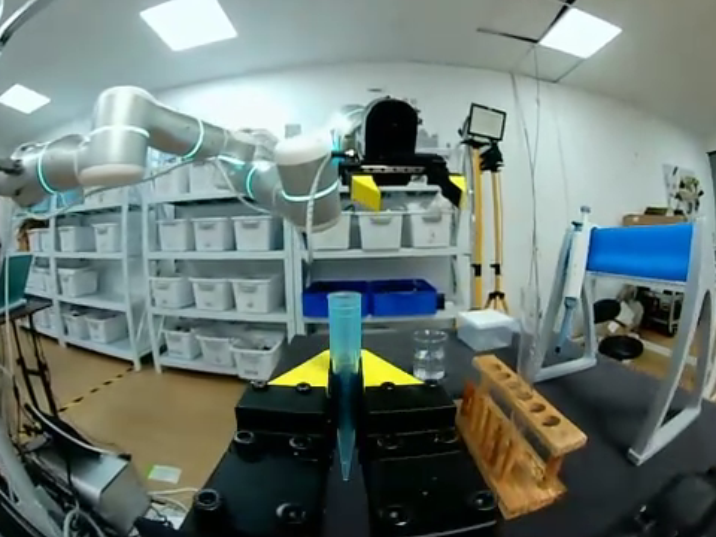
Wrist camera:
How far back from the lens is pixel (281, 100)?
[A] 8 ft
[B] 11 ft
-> [A] 8 ft
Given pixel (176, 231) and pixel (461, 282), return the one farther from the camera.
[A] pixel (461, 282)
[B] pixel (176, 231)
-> [A] pixel (461, 282)
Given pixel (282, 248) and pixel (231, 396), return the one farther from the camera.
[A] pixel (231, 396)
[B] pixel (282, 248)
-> [B] pixel (282, 248)
